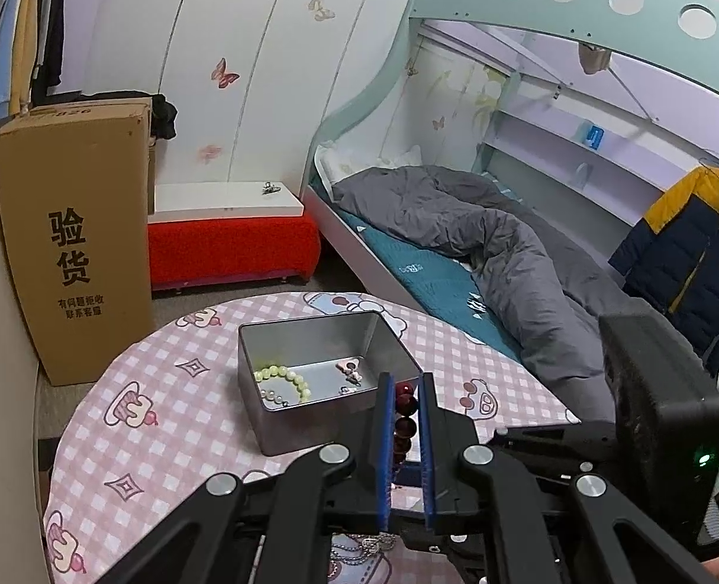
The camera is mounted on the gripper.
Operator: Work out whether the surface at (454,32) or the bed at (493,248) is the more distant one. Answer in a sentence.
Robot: Of the surface at (454,32) and the bed at (493,248), the more remote from the camera is the surface at (454,32).
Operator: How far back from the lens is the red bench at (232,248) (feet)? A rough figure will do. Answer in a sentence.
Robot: Seen from the camera, the red bench at (232,248) lies at a depth of 5 ft.
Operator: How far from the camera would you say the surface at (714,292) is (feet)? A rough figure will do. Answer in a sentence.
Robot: The camera sees the surface at (714,292) at a depth of 3 ft.
